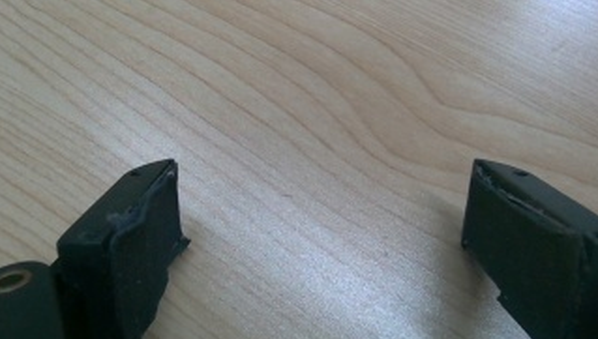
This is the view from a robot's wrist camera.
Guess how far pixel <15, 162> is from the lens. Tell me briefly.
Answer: Pixel <15, 162> lies at roughly 115 millimetres from the camera.
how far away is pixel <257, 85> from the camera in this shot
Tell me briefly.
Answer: Measured from the camera, pixel <257, 85> is 131 millimetres away.
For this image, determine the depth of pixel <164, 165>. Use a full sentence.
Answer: The distance between the camera and pixel <164, 165> comes out to 85 millimetres.
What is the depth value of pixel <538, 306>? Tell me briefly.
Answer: The z-distance from the camera to pixel <538, 306> is 71 millimetres.
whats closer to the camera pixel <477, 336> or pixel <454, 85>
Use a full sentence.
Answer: In this photo, of pixel <477, 336> and pixel <454, 85>, the one closer to the camera is pixel <477, 336>.
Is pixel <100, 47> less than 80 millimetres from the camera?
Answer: No
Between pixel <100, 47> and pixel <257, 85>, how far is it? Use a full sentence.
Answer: A straight line from pixel <257, 85> to pixel <100, 47> would be 56 millimetres long.
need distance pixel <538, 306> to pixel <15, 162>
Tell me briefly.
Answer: The Euclidean distance from pixel <538, 306> to pixel <15, 162> measures 133 millimetres.
